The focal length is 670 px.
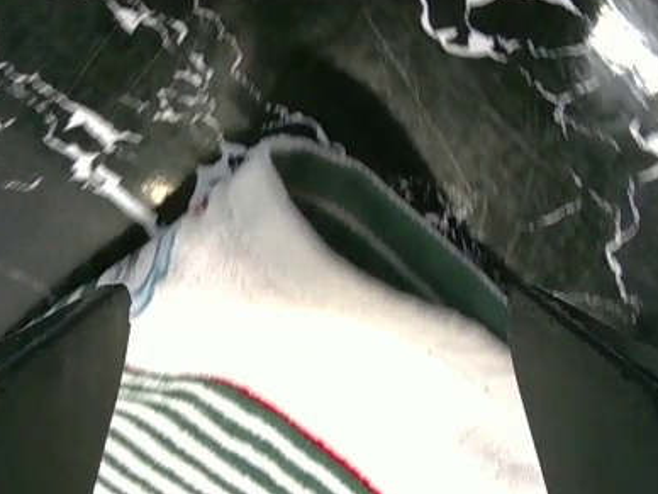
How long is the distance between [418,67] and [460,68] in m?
0.01

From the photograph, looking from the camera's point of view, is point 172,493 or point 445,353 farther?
point 172,493

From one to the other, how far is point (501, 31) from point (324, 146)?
0.181 ft

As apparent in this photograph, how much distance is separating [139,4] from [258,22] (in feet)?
0.10

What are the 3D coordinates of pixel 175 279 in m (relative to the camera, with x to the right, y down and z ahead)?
(-0.040, 0.008, 0.174)

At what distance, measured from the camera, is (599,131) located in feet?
0.55

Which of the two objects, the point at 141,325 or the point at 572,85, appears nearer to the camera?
the point at 572,85

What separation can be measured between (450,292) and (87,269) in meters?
0.12

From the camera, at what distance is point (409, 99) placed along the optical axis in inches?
6.67

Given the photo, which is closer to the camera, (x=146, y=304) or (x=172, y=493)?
(x=146, y=304)

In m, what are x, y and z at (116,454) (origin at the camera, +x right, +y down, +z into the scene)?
(-0.087, 0.084, 0.274)

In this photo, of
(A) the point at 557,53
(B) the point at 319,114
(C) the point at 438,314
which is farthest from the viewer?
(C) the point at 438,314

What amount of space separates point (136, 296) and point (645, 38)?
0.14 metres

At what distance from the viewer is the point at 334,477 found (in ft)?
0.84

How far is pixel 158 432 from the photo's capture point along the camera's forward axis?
0.849 feet

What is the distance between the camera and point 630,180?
0.17 metres

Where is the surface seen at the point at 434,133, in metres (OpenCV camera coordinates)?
(0.028, -0.030, 0.174)

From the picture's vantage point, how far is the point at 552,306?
5.02 inches

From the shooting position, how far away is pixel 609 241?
0.18m

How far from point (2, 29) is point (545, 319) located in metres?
0.16

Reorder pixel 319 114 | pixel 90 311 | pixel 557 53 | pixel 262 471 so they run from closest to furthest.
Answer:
pixel 90 311, pixel 557 53, pixel 319 114, pixel 262 471

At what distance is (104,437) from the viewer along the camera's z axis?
0.14 meters

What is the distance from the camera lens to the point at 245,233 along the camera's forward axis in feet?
0.54
